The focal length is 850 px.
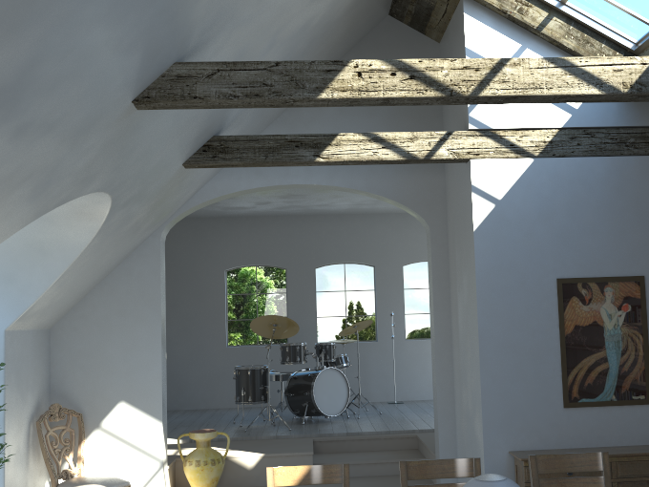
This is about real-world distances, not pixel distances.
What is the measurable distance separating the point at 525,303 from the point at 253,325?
4658mm

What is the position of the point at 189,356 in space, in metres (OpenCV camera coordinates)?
(-2.07, 1.73, 13.11)

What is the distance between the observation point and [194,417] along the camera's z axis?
468 inches

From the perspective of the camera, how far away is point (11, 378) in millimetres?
6950

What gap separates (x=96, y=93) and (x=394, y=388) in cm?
918

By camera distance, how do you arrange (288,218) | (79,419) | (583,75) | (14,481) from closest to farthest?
(583,75), (14,481), (79,419), (288,218)

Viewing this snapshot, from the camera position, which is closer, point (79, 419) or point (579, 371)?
point (579, 371)

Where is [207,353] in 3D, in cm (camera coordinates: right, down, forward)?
(-179, 169, 1311)

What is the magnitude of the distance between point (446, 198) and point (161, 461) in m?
3.65

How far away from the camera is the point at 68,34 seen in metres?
3.72

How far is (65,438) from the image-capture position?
7.69 meters

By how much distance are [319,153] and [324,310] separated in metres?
6.64

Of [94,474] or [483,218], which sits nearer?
[483,218]

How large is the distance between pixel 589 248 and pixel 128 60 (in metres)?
4.15

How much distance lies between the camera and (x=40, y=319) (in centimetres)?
742

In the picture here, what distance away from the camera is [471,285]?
23.0 feet

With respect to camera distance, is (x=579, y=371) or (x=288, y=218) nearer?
(x=579, y=371)

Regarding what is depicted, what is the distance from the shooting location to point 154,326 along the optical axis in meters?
8.02

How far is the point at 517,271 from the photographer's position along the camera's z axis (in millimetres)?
6851

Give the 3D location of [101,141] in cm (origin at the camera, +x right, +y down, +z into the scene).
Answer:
(-132, -60, 508)

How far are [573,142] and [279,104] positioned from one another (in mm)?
3028

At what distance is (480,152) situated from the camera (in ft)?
22.8

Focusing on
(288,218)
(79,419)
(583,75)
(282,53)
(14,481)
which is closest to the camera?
(583,75)
